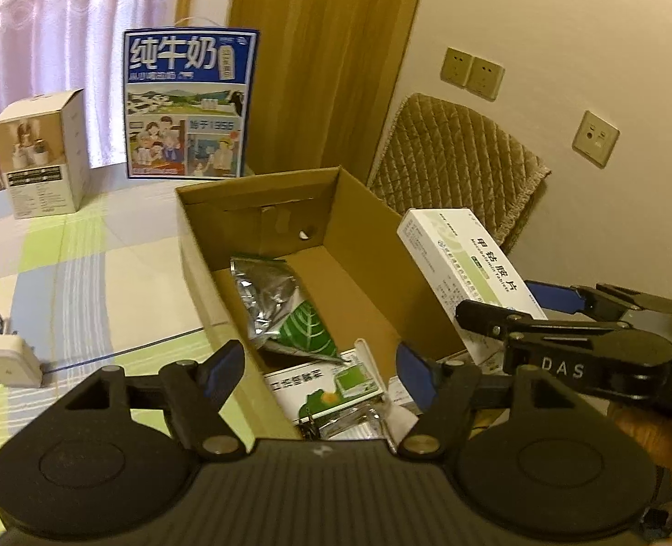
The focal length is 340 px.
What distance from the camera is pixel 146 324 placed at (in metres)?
0.33

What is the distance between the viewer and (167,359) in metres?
0.31

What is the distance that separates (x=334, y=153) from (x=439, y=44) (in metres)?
0.41

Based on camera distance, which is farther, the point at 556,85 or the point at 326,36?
the point at 326,36

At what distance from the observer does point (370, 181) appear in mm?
978

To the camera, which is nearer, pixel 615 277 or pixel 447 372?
pixel 447 372

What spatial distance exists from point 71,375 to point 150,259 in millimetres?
190

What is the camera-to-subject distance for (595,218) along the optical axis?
514 mm

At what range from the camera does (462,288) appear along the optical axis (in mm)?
186

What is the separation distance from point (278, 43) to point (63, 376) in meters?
0.69

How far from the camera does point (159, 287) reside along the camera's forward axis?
37.1cm

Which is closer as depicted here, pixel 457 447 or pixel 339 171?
pixel 457 447

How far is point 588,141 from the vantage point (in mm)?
480

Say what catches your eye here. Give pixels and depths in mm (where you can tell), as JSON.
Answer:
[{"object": "tall blue milk carton case", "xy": [188, 109], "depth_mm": 466}, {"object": "open brown cardboard box", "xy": [360, 274], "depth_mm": 424}, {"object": "green leaf-patterned packet", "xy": [307, 331], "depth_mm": 308}, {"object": "pastel checked cloth", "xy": [75, 270], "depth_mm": 350}, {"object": "white-and-green printed carton", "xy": [322, 386]}, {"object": "white charger block", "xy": [6, 366]}]

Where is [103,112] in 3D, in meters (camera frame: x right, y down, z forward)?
(-0.935, -0.643, 1.020)

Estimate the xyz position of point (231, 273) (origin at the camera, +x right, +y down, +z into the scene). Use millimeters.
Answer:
(-129, 1, 409)

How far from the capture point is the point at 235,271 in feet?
1.21

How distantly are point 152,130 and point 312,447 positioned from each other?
0.58 metres
